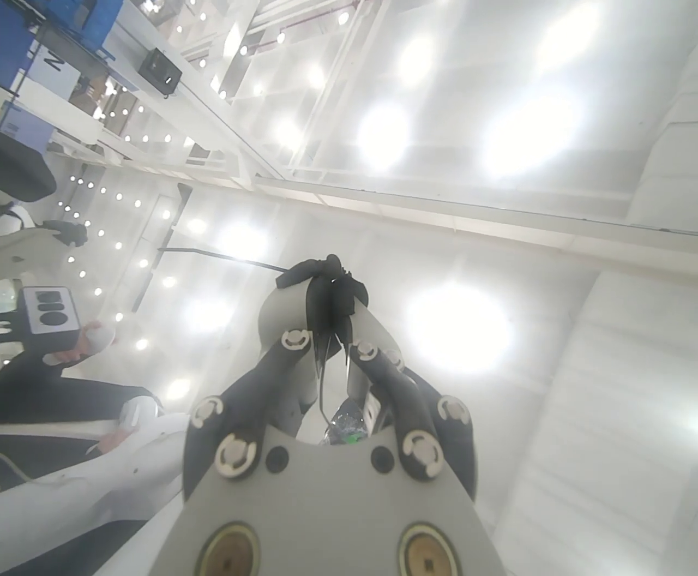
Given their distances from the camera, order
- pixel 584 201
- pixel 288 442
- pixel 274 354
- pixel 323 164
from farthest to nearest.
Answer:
pixel 323 164 > pixel 584 201 > pixel 274 354 > pixel 288 442

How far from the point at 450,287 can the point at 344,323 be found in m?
4.505

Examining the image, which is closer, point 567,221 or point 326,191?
point 567,221

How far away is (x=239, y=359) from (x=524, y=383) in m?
5.077

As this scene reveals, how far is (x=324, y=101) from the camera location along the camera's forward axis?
4.815 metres

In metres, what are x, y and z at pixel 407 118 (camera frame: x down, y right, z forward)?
(-2.847, 1.222, 4.130)

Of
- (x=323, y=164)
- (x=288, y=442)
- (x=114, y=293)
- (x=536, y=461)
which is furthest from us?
(x=114, y=293)

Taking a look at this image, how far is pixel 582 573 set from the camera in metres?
3.278

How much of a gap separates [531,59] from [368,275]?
3854 mm

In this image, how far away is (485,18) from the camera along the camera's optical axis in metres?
3.666

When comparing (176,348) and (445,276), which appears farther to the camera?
(176,348)

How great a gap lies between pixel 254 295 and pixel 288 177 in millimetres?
2774

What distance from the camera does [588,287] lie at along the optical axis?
3473mm

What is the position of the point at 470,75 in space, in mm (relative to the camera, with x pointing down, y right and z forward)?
(-3232, 2069, 3720)

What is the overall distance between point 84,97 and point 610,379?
9.553m

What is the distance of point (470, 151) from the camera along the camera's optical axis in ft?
12.085

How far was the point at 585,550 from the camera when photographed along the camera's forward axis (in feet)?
10.743

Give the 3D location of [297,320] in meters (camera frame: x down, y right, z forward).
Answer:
(0.015, -0.017, 0.105)

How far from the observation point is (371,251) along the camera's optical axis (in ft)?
15.617

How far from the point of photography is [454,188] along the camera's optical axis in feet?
12.451

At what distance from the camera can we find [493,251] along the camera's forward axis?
3945mm

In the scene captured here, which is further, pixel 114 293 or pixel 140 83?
pixel 114 293

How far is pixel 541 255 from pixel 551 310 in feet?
2.727
